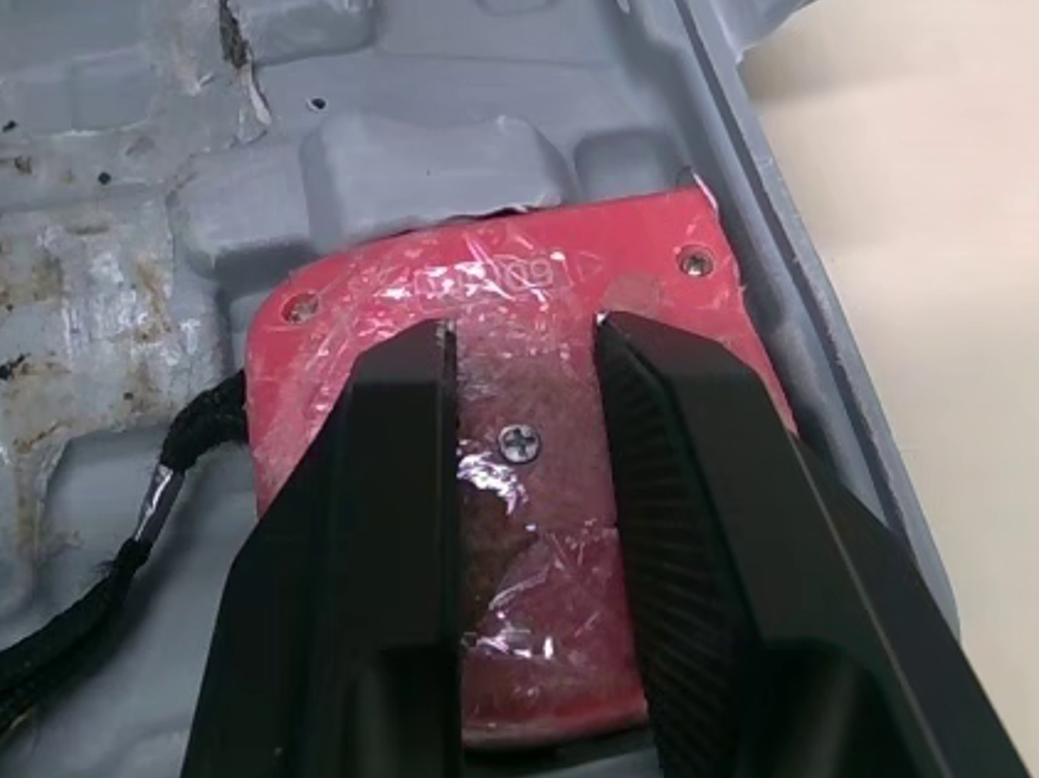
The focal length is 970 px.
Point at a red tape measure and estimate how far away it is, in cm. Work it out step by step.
Position in the image: (563, 295)
Edges: (485, 218), (571, 735)
Size in pixels = sqrt((571 - 485)**2 + (735 - 218)**2) = 524 px
Physical size ~ 5.4 cm
Distance = focal length * physical size / size in pixels = 970 * 5.4 / 524 = 10.0 cm
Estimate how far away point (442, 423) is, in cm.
8.0
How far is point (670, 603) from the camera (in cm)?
7.4
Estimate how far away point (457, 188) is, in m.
0.117
